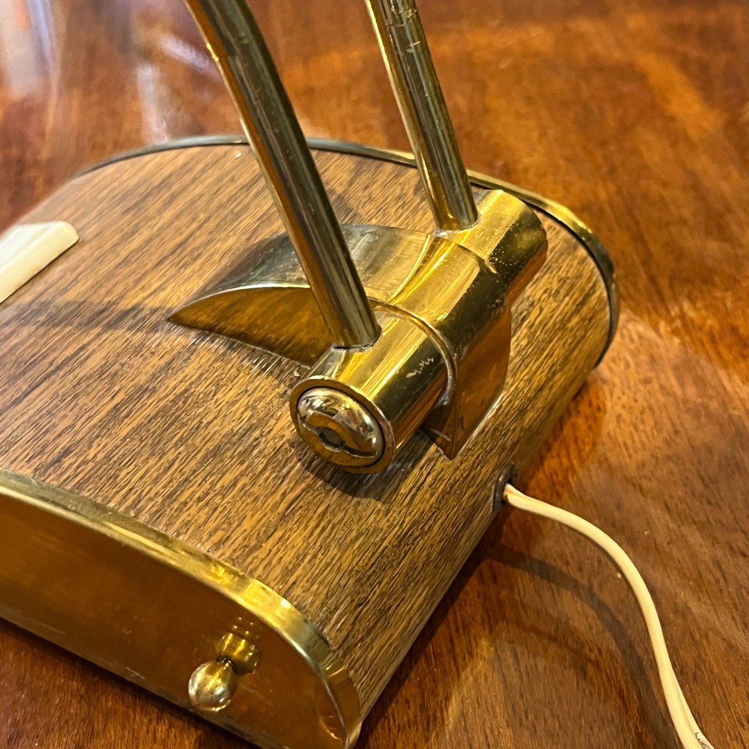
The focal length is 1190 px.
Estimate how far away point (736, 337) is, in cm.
32.5
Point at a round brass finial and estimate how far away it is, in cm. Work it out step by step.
Location: (338, 427)
Opposite edges: (299, 397), (379, 458)
Span in pixels = sqrt((379 - 299)^2 + (458 - 397)^2) = 101 px
True span: about 1.9 cm
Distance = focal length * true span / span in pixels = 1190 * 1.9 / 101 = 22.4 cm
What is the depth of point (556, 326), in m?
0.28
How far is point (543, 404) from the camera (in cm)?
27.8
